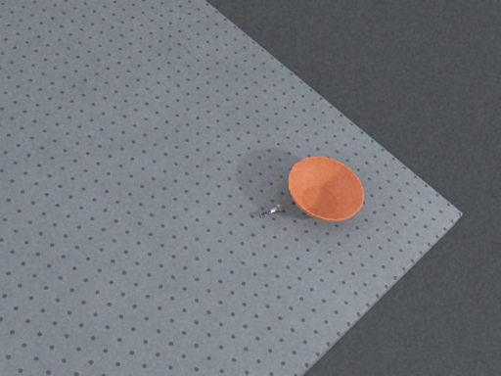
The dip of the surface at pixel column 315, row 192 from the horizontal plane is 0°.
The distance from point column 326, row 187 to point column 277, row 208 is 3 inches.
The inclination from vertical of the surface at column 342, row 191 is 49°.
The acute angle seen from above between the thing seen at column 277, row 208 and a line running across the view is 35°.
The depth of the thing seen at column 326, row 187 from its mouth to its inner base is 1 inch.
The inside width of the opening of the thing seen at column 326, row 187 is 4 inches.
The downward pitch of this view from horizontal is 50°.
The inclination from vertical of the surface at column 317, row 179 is 51°.
